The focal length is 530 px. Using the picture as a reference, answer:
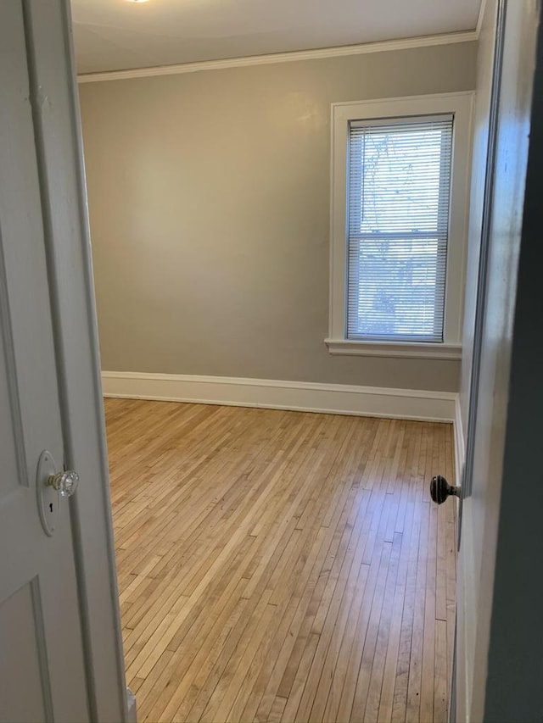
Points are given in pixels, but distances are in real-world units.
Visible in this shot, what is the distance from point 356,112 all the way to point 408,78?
1.35ft

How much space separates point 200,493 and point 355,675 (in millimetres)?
1512

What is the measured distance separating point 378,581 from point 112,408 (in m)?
3.11

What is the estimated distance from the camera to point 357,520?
275 centimetres

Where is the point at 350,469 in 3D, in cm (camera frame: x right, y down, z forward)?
(50, 69, 337)

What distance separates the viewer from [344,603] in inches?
82.5

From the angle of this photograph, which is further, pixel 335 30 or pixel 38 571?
pixel 335 30

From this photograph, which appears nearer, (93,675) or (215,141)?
(93,675)

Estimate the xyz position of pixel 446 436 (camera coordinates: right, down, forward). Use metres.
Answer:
(1.27, 0.55, 3.84)

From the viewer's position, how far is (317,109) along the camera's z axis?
12.9 ft

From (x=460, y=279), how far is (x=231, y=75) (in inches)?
92.3

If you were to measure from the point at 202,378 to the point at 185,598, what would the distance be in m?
2.72

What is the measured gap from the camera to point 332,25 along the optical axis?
3428 mm

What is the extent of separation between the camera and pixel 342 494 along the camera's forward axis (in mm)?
3025

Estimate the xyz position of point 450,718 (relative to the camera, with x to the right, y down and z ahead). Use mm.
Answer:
(422, 844, 1250)

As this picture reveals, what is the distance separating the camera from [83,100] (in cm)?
445

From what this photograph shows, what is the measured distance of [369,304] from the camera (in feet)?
13.7

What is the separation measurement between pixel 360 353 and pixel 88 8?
291cm

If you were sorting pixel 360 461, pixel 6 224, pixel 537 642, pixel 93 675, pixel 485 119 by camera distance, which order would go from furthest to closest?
pixel 360 461 > pixel 485 119 > pixel 93 675 > pixel 6 224 > pixel 537 642

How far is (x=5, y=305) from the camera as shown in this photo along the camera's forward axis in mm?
943

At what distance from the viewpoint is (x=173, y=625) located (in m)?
1.99

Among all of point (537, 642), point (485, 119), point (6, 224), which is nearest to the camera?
point (537, 642)

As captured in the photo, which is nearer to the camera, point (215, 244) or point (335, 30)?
point (335, 30)
